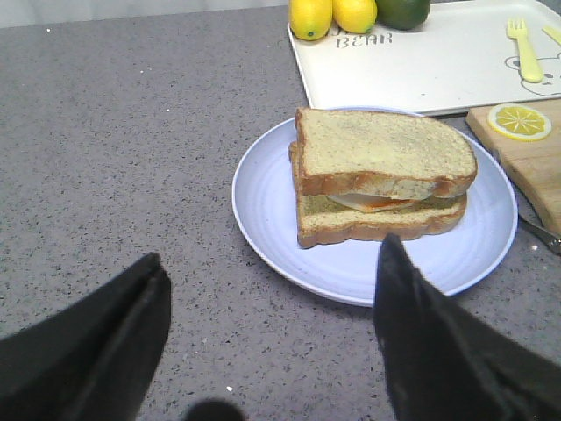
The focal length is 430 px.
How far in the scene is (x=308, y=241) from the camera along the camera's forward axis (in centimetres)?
33.6

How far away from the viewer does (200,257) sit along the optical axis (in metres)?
0.348

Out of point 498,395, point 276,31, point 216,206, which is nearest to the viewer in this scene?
point 498,395

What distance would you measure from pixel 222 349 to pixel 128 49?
1.582 ft

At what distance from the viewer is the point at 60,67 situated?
23.01 inches

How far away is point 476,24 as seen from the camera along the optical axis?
2.008 ft

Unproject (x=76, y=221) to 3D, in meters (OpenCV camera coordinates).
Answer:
(-0.180, 0.027, 0.381)

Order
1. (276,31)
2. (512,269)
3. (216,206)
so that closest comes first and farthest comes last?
(512,269) → (216,206) → (276,31)

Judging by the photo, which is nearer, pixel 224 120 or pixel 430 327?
pixel 430 327

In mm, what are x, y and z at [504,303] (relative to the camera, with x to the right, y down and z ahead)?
(159, 80, 308)

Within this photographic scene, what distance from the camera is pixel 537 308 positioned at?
0.995 feet

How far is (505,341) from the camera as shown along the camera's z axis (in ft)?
0.248

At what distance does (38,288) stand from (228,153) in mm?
206

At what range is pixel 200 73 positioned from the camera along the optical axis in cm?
55.7

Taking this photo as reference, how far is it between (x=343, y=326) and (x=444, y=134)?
18.5cm

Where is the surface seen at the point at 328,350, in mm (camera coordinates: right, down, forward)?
(31, 106, 287)

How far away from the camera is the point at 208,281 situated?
33.1 centimetres

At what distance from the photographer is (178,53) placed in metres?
0.600

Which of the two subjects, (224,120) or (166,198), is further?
(224,120)

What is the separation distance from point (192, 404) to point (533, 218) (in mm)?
297

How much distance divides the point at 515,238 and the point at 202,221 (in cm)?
25.9

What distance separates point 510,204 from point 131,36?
56.2cm

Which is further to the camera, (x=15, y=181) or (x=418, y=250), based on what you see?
(x=15, y=181)
